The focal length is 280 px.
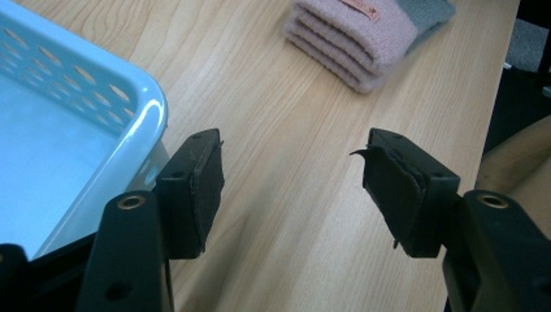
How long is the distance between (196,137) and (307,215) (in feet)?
0.301

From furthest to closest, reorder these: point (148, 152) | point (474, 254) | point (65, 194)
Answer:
point (65, 194) > point (148, 152) > point (474, 254)

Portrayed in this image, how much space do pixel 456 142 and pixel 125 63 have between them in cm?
21.0

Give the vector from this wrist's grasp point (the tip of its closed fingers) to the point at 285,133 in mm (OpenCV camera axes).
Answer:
(1, -10, 76)

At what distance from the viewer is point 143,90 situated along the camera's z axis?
0.090 meters

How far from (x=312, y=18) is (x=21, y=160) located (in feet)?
0.624

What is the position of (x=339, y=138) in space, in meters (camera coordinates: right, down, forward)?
(0.043, -0.012, 0.188)

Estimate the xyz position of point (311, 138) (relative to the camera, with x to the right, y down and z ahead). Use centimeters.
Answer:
(2.3, -1.2, 18.5)

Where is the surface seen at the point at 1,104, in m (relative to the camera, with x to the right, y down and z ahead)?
(-0.159, -0.030, 0.163)

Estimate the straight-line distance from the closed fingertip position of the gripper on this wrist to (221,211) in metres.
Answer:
0.074

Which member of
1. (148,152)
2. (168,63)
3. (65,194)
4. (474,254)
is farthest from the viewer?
(168,63)

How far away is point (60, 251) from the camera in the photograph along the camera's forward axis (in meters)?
0.062

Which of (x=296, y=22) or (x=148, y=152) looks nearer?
(x=148, y=152)

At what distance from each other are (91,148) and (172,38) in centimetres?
9.2

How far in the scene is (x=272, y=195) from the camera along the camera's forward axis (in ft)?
0.553

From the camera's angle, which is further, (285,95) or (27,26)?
(285,95)

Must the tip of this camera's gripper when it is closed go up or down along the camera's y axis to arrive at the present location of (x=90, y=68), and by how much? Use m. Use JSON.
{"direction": "up", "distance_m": 0.026}

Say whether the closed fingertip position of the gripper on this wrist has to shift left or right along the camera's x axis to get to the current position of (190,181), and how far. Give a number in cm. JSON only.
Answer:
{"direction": "left", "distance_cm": 2.8}

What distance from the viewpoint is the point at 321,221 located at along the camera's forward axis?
0.549 feet

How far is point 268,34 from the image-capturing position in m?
0.209

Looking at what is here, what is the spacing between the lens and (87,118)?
0.528 feet

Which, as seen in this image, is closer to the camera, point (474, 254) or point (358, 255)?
point (474, 254)

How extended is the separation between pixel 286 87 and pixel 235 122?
0.044 metres

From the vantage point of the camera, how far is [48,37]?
0.094 m

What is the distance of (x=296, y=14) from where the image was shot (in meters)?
0.188

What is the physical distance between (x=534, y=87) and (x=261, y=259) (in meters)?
0.364

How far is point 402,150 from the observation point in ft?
0.294
